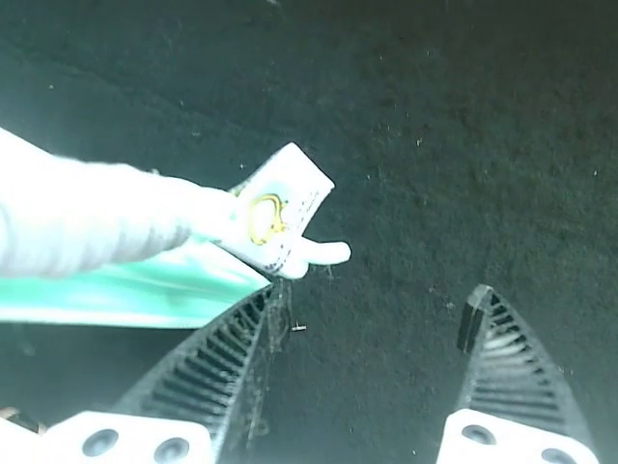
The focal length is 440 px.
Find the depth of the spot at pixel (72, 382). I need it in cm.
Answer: The spot at pixel (72, 382) appears at a camera distance of 27.0cm.
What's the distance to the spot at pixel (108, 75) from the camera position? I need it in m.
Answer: The z-distance from the camera to the spot at pixel (108, 75) is 0.332m.
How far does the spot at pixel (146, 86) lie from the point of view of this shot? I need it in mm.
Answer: In this image, the depth of the spot at pixel (146, 86) is roughly 323mm.
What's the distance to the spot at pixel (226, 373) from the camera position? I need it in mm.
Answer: In camera coordinates, the spot at pixel (226, 373) has a depth of 95mm.
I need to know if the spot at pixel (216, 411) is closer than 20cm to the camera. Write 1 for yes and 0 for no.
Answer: 1
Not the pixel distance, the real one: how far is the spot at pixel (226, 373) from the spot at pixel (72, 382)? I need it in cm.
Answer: The distance separating the spot at pixel (226, 373) and the spot at pixel (72, 382) is roughly 22.4cm.
